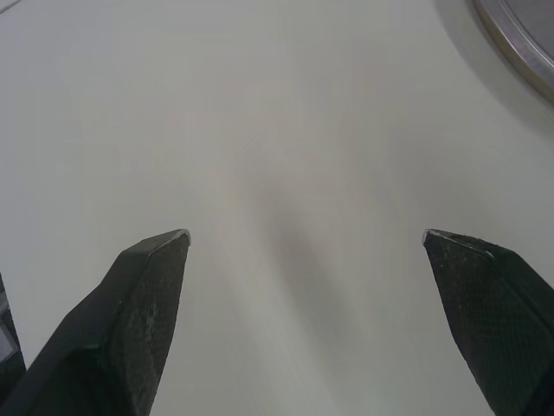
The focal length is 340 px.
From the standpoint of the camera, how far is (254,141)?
191 mm

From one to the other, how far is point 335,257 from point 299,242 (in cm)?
2.0

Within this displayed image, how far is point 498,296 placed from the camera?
0.068 meters

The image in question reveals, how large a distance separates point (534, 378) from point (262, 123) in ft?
0.532

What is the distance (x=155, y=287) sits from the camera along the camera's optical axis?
72 millimetres

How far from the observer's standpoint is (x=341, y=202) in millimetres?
175

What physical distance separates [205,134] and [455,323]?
0.526ft

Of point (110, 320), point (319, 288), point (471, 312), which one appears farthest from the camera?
point (319, 288)

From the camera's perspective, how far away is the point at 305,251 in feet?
0.577

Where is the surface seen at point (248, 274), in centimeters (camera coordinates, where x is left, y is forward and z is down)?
(1.8, 18.0, 3.7)

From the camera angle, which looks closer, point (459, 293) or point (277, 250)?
point (459, 293)

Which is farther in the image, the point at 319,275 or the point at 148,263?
the point at 319,275

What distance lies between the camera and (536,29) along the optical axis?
0.154 metres

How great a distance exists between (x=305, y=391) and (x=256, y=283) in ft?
0.187

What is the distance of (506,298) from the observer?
6.6cm

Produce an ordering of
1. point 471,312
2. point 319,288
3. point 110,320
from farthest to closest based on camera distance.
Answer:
point 319,288, point 471,312, point 110,320

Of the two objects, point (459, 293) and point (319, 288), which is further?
point (319, 288)

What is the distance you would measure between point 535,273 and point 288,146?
0.135 metres

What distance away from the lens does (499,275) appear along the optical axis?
0.068 meters

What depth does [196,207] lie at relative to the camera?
0.631ft

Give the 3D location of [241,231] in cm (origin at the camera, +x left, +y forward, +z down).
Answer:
(2.1, 18.5, 1.5)

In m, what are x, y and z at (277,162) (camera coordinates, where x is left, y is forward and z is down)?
(0.002, 0.186, -0.023)

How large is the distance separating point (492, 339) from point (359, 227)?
102 mm
